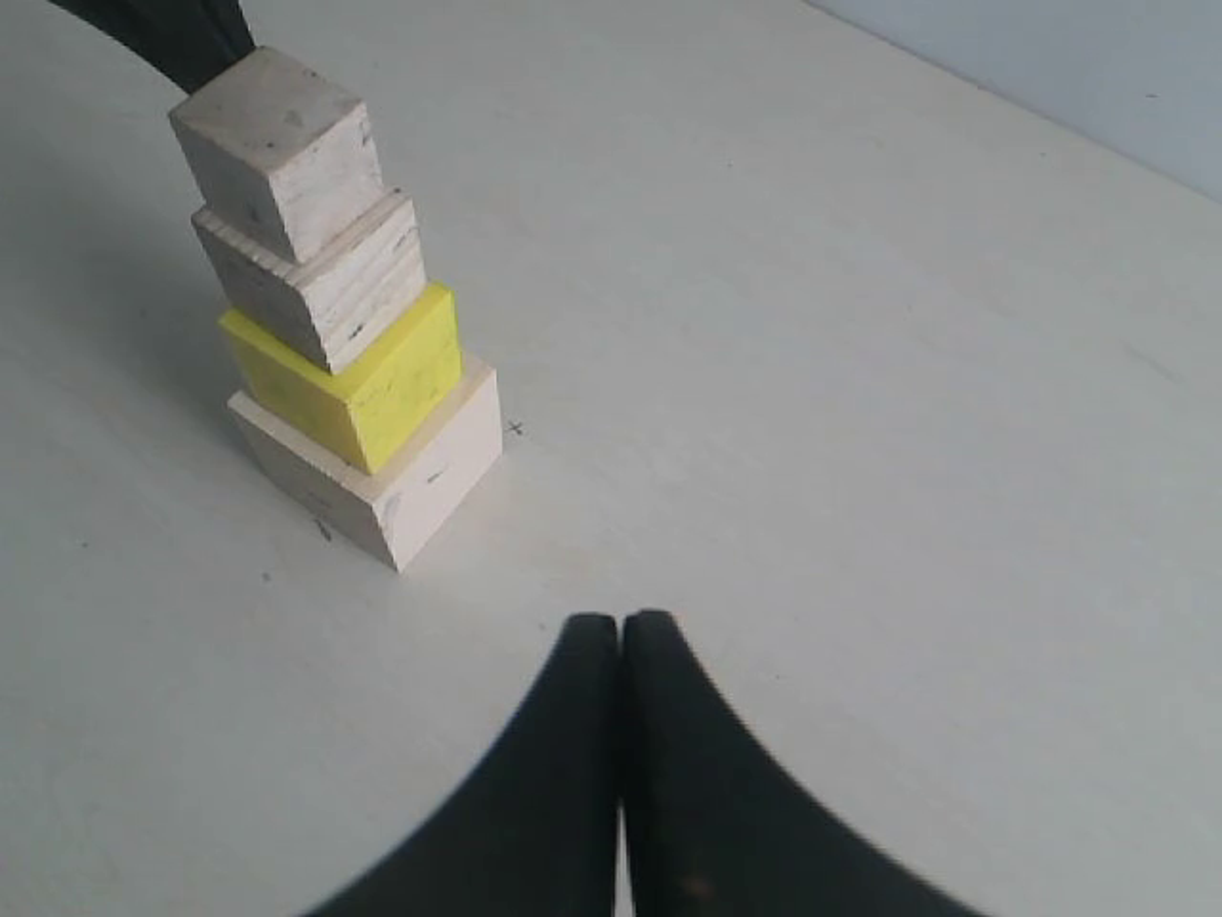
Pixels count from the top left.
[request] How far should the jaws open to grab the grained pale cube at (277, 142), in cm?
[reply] around 5.7 cm
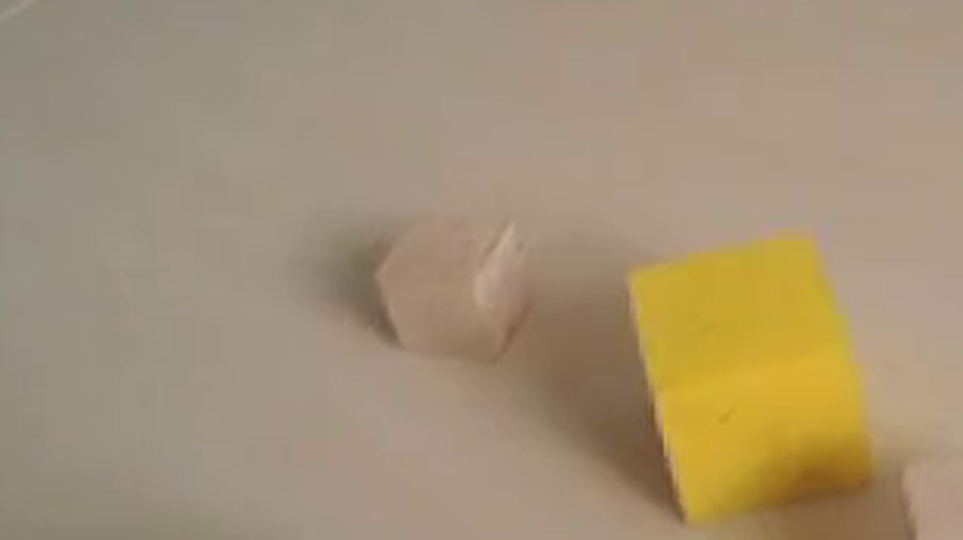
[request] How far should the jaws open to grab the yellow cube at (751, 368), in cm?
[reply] around 6.0 cm
